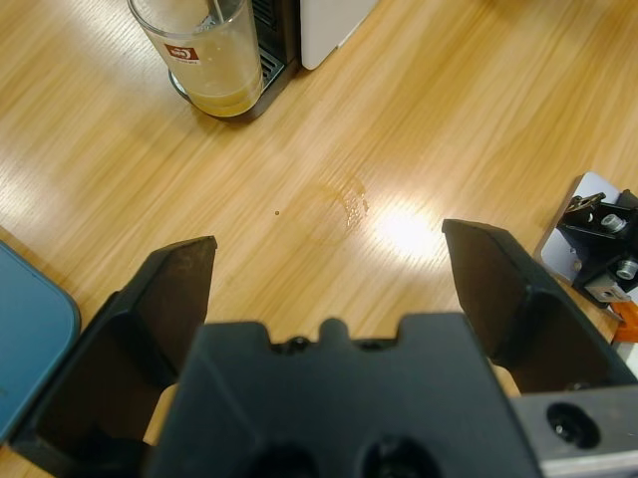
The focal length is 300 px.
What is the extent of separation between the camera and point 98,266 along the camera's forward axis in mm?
249

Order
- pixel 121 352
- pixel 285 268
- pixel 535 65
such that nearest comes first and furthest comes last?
pixel 121 352 → pixel 285 268 → pixel 535 65

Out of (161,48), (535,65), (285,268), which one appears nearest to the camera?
(161,48)

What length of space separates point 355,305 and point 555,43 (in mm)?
361

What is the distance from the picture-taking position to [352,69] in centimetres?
29.0

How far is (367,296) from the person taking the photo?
26.5 cm

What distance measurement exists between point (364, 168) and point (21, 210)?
0.304 m

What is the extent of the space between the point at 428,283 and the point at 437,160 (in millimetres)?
119

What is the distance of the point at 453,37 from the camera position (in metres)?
0.304

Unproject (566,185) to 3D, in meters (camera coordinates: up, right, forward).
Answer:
(0.072, 0.241, 0.293)

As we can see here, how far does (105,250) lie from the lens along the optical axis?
9.88 inches

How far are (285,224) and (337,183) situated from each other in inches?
2.43

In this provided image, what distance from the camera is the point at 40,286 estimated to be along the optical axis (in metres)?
0.240

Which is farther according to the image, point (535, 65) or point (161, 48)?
point (535, 65)

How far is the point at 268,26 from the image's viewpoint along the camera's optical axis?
231 mm

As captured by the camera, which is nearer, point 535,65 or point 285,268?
point 285,268

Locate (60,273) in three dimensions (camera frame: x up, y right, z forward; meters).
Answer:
(-0.013, -0.223, 0.246)

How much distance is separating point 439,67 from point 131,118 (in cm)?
30.0

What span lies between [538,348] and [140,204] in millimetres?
292

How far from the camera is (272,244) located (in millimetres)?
264

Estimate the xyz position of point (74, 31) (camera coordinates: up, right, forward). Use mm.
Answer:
(218, -241, 272)

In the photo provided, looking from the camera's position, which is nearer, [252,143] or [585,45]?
[252,143]

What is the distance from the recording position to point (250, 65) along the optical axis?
0.212 meters
